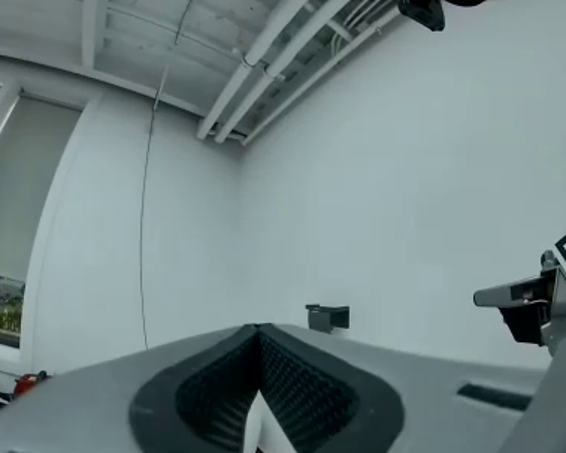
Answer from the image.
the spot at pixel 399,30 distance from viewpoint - 97 centimetres.
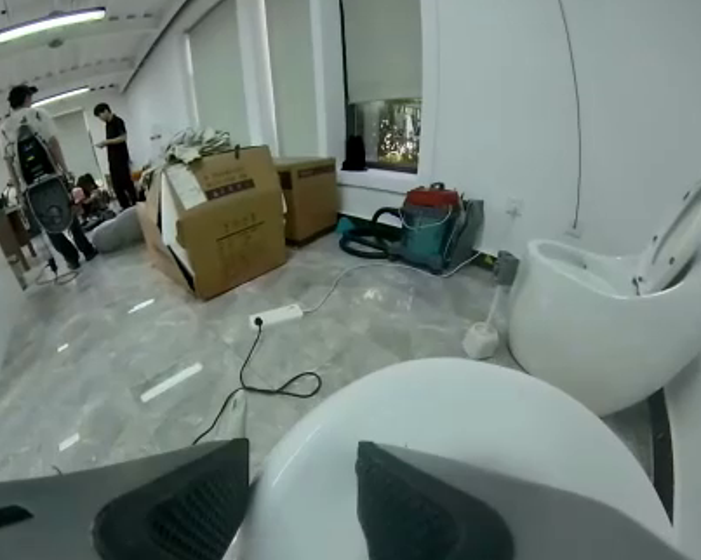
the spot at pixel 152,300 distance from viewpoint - 119 centimetres.
